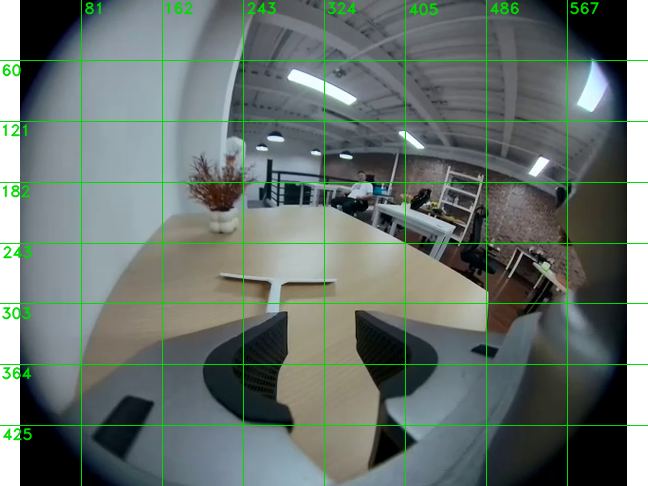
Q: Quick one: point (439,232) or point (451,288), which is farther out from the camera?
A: point (439,232)
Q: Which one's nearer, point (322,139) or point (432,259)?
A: point (432,259)
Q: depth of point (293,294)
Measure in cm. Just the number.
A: 27.7
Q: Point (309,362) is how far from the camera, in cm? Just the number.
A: 16.5
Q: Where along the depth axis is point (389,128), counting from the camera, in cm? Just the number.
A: 365.7
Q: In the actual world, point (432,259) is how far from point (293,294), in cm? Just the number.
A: 55.4
